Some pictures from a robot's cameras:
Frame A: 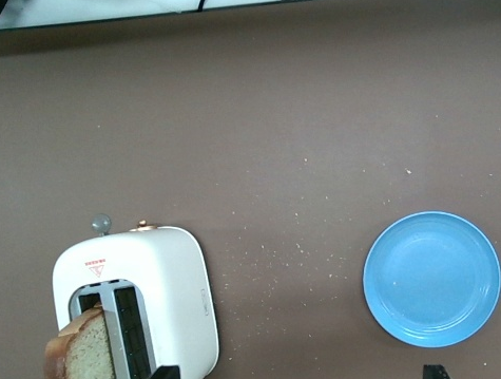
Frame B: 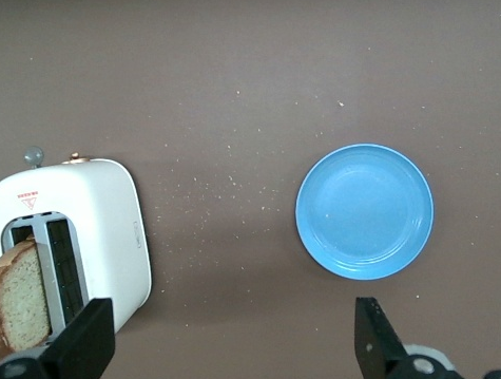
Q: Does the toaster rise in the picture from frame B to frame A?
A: no
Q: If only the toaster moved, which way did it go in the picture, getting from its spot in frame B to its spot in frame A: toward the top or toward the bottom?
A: toward the bottom
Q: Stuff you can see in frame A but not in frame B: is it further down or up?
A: up
